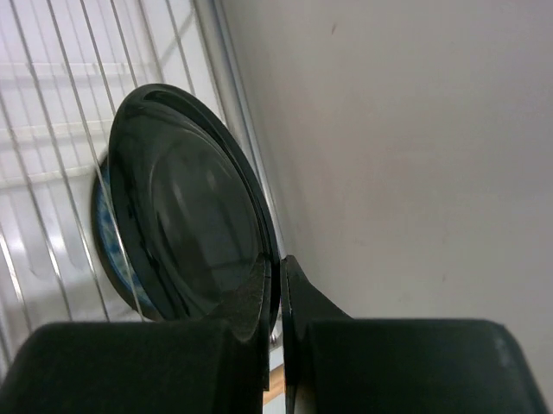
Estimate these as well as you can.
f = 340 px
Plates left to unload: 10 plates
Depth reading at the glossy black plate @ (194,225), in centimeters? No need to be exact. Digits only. 19
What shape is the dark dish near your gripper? Round.
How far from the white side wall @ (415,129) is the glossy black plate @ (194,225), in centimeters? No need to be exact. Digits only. 21
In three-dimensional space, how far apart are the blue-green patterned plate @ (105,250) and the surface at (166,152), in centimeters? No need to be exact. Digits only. 16
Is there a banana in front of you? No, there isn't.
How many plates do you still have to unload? I still have 10 plates to unload.
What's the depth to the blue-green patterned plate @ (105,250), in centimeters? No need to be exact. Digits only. 30
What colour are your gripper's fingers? Black.
